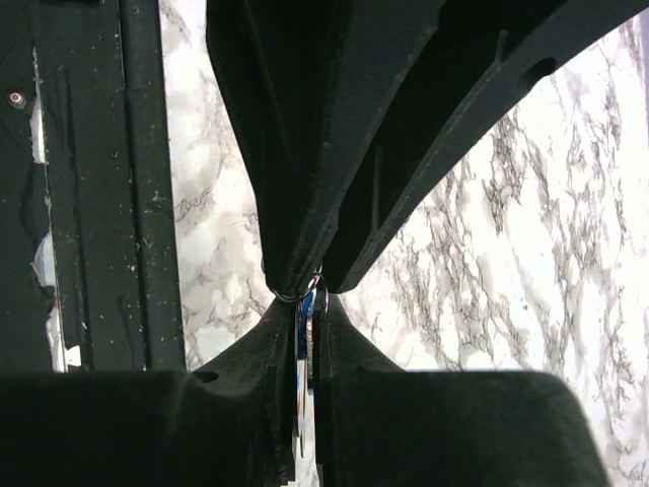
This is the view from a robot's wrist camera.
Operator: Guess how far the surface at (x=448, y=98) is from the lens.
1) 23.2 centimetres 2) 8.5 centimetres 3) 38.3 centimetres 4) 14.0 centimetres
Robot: 2
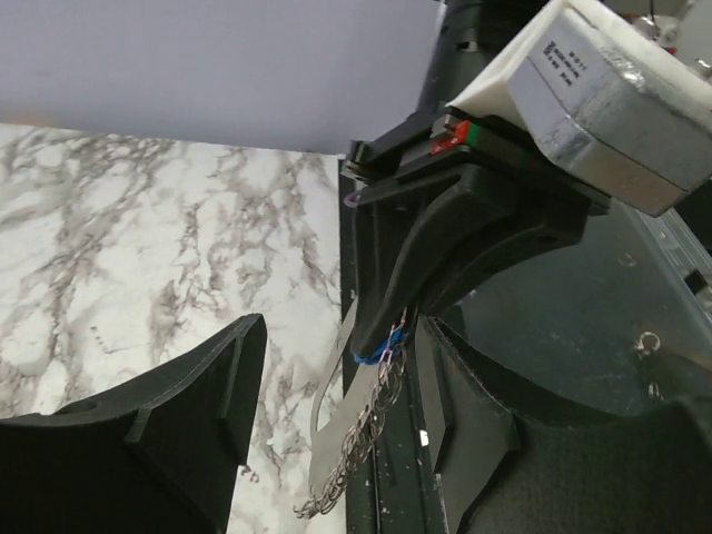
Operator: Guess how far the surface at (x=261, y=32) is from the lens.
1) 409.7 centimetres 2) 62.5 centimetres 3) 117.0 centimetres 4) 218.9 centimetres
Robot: 2
